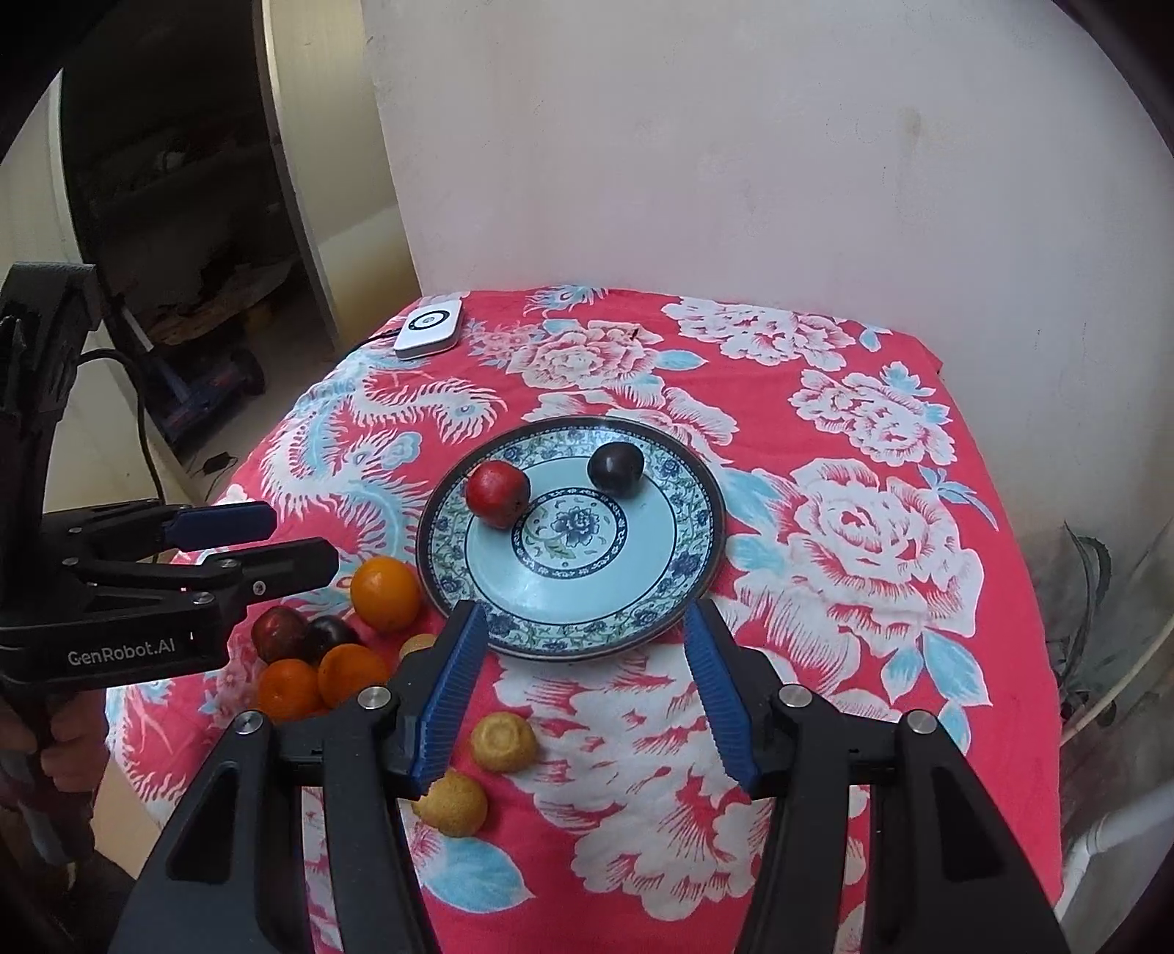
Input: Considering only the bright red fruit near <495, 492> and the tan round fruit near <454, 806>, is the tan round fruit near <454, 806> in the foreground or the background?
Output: The foreground.
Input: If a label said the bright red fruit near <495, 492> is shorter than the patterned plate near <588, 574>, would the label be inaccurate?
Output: No.
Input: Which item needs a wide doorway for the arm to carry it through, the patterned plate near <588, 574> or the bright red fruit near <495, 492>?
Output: The patterned plate.
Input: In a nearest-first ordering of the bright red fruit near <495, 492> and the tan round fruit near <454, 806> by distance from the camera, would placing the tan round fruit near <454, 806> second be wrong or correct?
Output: Wrong.
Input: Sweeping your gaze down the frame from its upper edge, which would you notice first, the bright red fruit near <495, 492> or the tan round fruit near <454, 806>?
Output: The bright red fruit.
